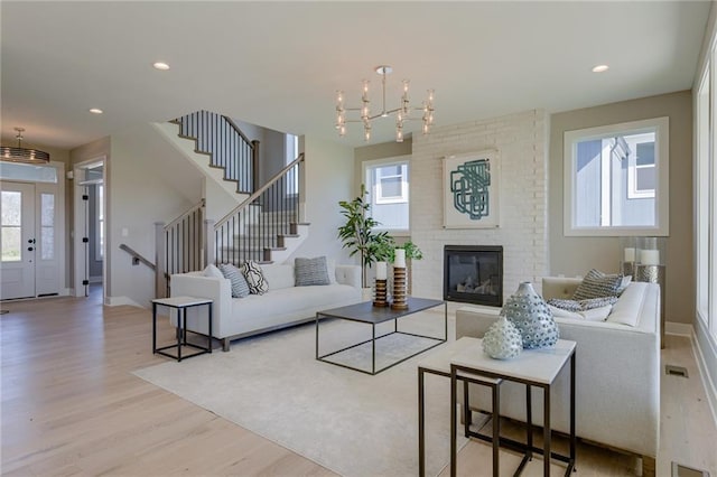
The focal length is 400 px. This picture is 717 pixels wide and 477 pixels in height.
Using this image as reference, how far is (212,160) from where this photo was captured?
21.8 ft

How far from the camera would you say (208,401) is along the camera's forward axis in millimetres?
2771

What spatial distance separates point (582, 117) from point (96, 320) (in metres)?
6.87

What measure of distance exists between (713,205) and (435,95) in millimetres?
2761

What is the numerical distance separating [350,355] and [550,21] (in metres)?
3.21

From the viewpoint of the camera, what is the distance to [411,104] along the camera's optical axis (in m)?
4.90

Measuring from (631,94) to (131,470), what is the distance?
5.76 metres

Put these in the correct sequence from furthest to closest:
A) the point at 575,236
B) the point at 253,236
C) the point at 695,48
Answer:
the point at 253,236 → the point at 575,236 → the point at 695,48

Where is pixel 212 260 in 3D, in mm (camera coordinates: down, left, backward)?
(296, 1980, -5480)

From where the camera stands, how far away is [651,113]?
15.5ft

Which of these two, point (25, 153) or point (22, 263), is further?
point (22, 263)

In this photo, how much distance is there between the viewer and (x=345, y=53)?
11.5 feet

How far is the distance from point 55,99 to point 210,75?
2222 millimetres

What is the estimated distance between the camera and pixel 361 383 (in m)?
3.11

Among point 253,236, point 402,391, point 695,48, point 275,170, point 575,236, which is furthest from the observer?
point 275,170

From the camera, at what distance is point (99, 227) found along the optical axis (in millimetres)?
9930

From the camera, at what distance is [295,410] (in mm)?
2623

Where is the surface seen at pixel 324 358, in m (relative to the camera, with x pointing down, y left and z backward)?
(1.10, 0.31, -3.69)

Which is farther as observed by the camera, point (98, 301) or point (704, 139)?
point (98, 301)

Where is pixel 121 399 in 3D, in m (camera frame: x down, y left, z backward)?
(1.12, 1.65, -2.81)

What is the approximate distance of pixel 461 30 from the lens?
314 centimetres

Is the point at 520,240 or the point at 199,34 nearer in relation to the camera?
the point at 199,34

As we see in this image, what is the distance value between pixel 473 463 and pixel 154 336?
3137mm
